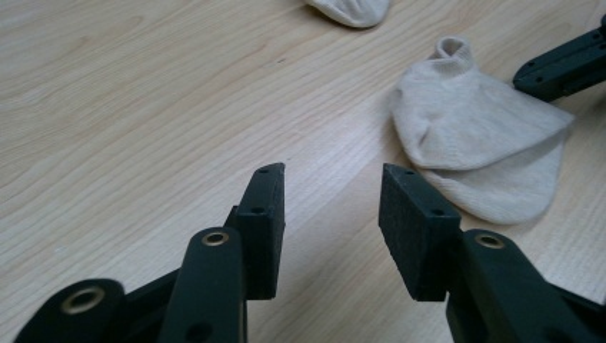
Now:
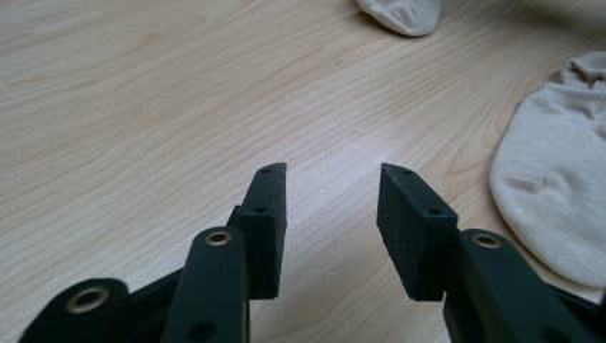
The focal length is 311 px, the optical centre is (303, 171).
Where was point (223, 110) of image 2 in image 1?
[157, 118]
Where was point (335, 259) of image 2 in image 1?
hidden
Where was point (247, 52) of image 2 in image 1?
[187, 53]
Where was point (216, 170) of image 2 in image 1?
[146, 184]
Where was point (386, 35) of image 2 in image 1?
[333, 28]
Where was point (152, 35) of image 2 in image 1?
[84, 38]
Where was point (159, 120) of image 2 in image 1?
[88, 133]
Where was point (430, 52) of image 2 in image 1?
[378, 44]
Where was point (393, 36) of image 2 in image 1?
[340, 29]
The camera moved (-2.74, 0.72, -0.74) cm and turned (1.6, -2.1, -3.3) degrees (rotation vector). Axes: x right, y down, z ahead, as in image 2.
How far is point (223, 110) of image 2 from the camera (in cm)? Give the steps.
Same point in image 1: (157, 118)
Lens distortion: small
Corrected for the turn = (157, 118) rotated by (-1.6, 2.1, 3.3) degrees = (174, 120)
Disparity in x = 174 - 223 = -49 px
Pixels from centre = 174 - 303 = -129 px
Depth = (focal length * move right - pixels from centre * move ahead) / disparity = (311 * (-2.74) - (-129) * (-0.74)) / (-49) = (-852.14 - 95.46) / (-49) = -947.6 / (-49) = 19.3 cm
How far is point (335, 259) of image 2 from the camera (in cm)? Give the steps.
Same point in image 1: hidden, so can't triangulate
Estimated depth ≈ 14.0 cm
